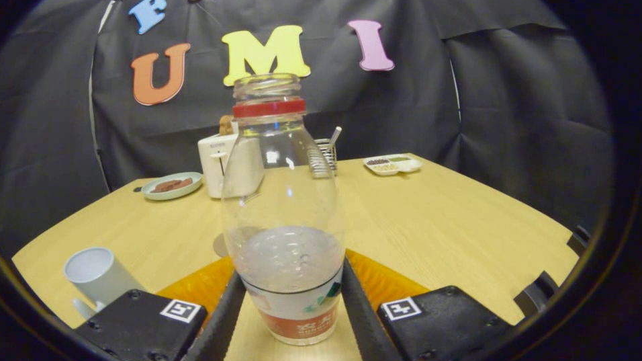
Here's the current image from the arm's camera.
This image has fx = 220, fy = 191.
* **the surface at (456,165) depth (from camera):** 94 centimetres.
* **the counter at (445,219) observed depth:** 34 centimetres.
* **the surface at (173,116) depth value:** 72 centimetres.
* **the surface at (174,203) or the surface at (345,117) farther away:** The surface at (345,117).
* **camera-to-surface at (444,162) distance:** 93 centimetres.
